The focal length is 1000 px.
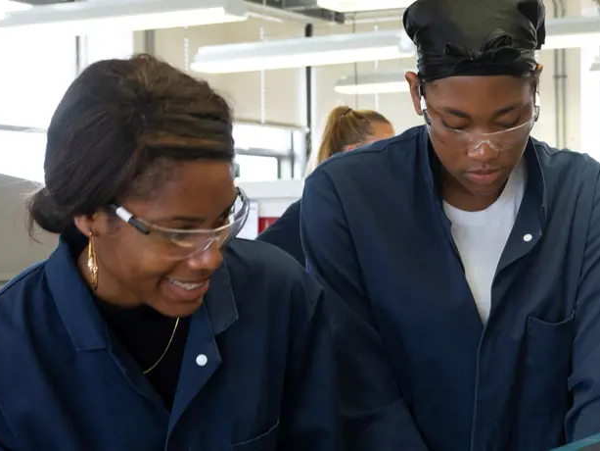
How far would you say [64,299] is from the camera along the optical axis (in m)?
1.23

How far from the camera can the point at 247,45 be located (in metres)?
5.61

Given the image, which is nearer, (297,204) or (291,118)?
(297,204)

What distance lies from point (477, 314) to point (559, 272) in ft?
0.44

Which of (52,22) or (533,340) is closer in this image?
(533,340)

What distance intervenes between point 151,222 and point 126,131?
0.11 metres

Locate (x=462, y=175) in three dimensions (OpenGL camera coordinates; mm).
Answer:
(227, 70, -1385)

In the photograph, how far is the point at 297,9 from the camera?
8055 mm

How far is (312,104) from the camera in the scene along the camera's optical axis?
30.3ft

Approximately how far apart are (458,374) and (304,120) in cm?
790

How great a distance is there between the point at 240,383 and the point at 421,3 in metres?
0.58

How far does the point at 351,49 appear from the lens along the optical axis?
5169mm

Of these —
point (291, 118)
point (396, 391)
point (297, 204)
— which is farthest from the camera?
point (291, 118)

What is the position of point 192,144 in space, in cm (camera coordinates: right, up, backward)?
(-13, 9, -117)

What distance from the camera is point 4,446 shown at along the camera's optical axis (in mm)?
1221

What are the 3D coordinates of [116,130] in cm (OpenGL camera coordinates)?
(-21, 11, -117)

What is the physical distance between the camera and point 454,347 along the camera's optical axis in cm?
140

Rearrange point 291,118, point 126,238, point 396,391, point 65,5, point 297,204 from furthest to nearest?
1. point 291,118
2. point 65,5
3. point 297,204
4. point 396,391
5. point 126,238

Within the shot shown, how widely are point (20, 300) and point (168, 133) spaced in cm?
28

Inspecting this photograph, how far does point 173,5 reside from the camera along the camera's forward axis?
14.0 feet

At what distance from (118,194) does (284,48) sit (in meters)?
4.35

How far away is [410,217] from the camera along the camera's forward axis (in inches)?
57.4

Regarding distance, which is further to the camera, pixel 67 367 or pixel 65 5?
pixel 65 5
